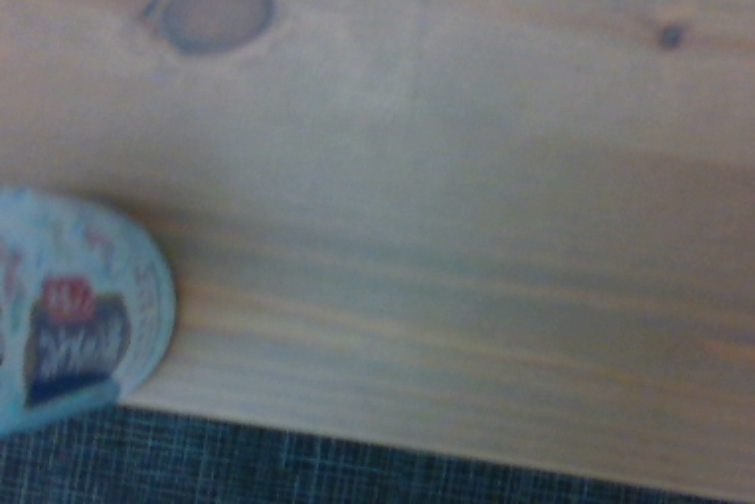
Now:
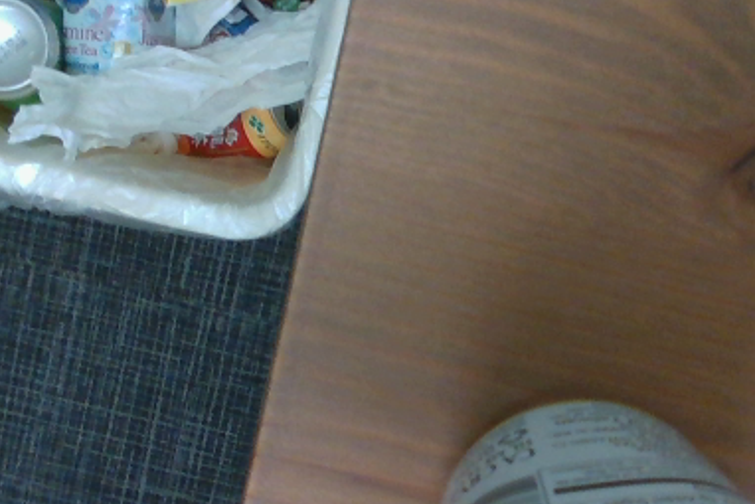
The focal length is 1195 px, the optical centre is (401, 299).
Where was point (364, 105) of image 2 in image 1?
out of view
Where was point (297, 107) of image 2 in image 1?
hidden
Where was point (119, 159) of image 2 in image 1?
out of view
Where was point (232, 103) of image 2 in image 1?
hidden
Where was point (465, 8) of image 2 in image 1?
out of view
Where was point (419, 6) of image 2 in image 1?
out of view
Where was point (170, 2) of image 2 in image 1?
out of view
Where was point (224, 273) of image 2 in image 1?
hidden
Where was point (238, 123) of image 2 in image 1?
hidden
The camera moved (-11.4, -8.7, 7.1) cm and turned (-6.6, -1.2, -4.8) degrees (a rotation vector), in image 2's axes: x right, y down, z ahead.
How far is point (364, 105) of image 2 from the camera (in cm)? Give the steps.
Same point in image 1: out of view, so can't triangulate
Depth ≈ 22.5 cm
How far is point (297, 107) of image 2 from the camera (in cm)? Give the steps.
Same point in image 1: hidden, so can't triangulate
Depth ≈ 67.3 cm
